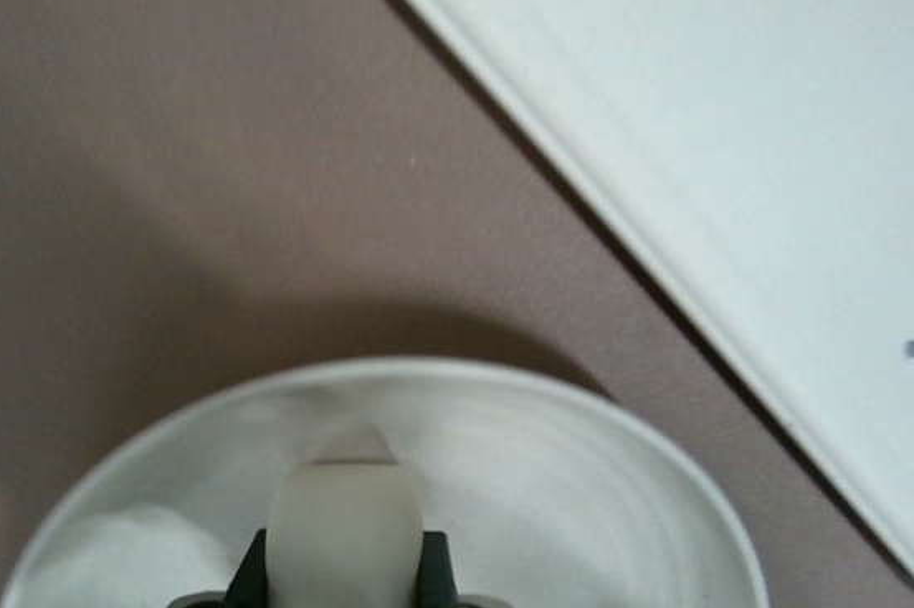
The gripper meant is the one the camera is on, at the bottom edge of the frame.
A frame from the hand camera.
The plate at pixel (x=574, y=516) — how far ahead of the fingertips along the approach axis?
0.006 m
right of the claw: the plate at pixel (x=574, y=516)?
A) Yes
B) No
A
